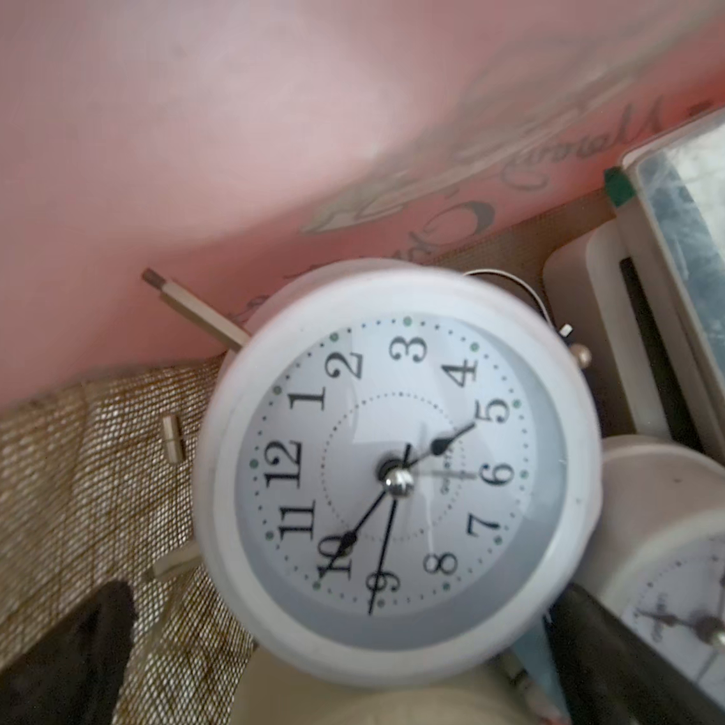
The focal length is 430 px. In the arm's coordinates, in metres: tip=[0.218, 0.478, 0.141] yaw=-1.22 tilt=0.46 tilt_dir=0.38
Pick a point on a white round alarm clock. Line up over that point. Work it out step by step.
White round alarm clock: at (400, 490)
Where the gripper would land: (340, 611)
Error right in the picture ≈ 0.012 m
Error up in the picture ≈ 0.027 m
Picture right, in the arm's axes = (cos(yaw), sin(yaw)) = (cos(-1.22), sin(-1.22)) = (0.344, -0.939)
Picture up, in the arm's axes = (-sin(yaw), cos(yaw)) = (0.939, 0.344)
Move = error right * picture right + error up * picture up = 0.012 * (0.344, -0.939) + 0.027 * (0.939, 0.344) = (0.029, -0.002) m
Goal = tip + move = (0.218, 0.478) + (0.029, -0.002) = (0.247, 0.476) m
Length of the move = sqrt(0.029^2 + (-0.002)^2) = 0.029 m
Already lined up (within 0.02 m)? 0.029 >= 0.02, so no
